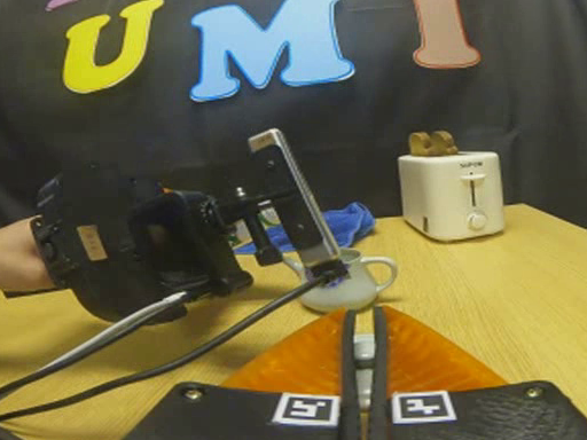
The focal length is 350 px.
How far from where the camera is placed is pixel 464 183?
47.3cm

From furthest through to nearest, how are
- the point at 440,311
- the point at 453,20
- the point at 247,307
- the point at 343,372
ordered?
the point at 453,20 > the point at 247,307 > the point at 440,311 > the point at 343,372

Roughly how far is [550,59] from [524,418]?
0.83 metres

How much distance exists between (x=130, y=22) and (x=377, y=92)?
0.72 meters

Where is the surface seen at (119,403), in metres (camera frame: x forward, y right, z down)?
(0.196, -0.139, 0.161)

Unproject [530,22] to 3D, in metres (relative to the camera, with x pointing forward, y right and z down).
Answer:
(0.514, 0.526, -0.512)

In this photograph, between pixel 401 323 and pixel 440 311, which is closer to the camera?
pixel 401 323

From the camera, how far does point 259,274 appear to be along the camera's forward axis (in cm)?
49.9

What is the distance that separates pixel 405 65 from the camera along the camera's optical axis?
0.62 meters

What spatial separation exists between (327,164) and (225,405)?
0.67 metres

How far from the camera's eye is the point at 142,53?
0.73 metres

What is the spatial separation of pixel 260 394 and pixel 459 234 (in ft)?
1.62

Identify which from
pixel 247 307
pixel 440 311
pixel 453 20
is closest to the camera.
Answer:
pixel 440 311

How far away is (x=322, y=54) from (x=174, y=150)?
0.41 m

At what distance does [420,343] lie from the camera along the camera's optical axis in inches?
4.22

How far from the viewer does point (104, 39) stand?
28.38 inches

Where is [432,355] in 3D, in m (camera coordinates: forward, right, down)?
(0.097, 0.043, 0.051)

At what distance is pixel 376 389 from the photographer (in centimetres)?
8.2

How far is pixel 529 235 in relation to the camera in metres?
0.46

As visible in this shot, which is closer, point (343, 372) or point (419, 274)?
point (343, 372)

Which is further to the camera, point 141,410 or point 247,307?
point 247,307

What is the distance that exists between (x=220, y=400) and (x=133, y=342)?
28.7 cm

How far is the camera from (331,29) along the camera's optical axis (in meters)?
0.63
